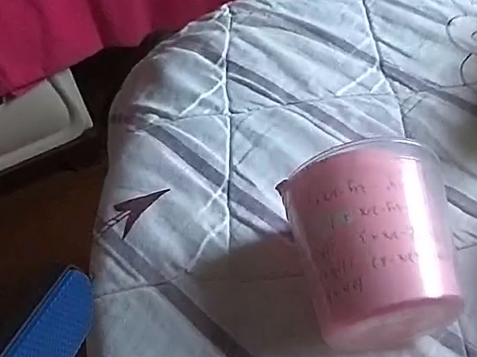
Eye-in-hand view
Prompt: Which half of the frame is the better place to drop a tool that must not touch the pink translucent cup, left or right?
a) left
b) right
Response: a) left

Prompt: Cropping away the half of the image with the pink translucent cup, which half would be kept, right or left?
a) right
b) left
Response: b) left

